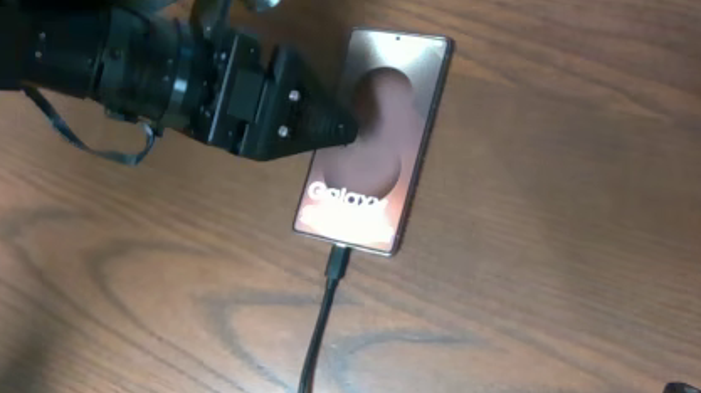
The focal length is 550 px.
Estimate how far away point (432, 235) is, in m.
0.376
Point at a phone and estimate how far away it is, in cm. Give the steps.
Pixel: (362, 173)
Edges: (344, 243), (401, 33)
Apparent size = √((401 − 344)² + (243 − 33)²) = 218 px
Actual size ≈ 16.1 cm
Distance from the camera = focal length × actual size ÷ apparent size = 550 × 16.1 ÷ 218 = 40.6 cm
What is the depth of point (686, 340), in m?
0.335
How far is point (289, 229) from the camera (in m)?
0.397
